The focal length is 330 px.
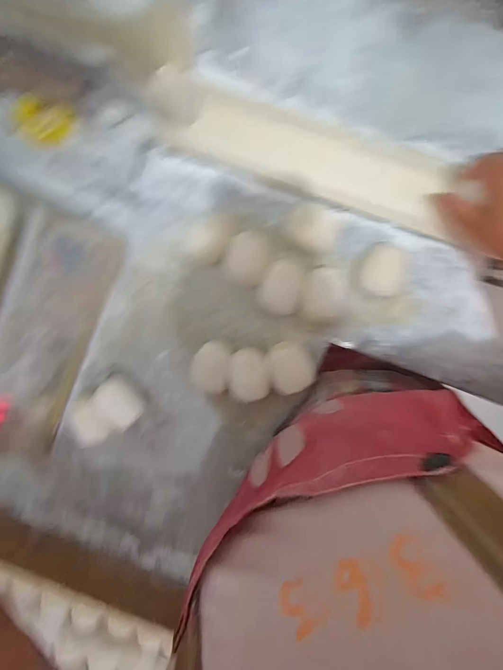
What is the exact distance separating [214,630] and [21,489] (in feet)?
1.374

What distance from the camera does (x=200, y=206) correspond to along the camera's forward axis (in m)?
0.421

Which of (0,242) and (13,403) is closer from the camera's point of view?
(0,242)

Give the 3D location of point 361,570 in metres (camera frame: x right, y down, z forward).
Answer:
(0.068, 0.146, 0.204)

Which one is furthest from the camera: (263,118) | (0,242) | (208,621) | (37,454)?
(37,454)

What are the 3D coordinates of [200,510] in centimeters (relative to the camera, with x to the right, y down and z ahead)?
(-7.3, 24.9, 46.6)

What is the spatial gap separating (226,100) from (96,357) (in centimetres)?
37.8

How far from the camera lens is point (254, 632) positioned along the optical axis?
0.718 feet

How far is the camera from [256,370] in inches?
16.31

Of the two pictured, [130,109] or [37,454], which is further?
[37,454]

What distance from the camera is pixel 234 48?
15.94 inches

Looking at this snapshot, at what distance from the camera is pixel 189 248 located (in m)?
0.423

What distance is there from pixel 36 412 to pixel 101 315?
162 millimetres

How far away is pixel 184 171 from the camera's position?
1.389 feet

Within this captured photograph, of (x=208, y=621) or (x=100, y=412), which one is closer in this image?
(x=208, y=621)

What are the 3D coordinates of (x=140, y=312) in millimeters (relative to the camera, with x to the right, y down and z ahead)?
(-150, -30, 448)

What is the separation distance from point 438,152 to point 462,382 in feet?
0.944

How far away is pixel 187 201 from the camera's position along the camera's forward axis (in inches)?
16.72

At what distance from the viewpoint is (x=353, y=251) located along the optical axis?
0.402 meters

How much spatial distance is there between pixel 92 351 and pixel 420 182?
0.464m

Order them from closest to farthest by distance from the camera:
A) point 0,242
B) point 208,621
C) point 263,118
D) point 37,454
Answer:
point 208,621, point 0,242, point 263,118, point 37,454

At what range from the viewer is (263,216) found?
0.405 meters

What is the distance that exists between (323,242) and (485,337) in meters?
0.227
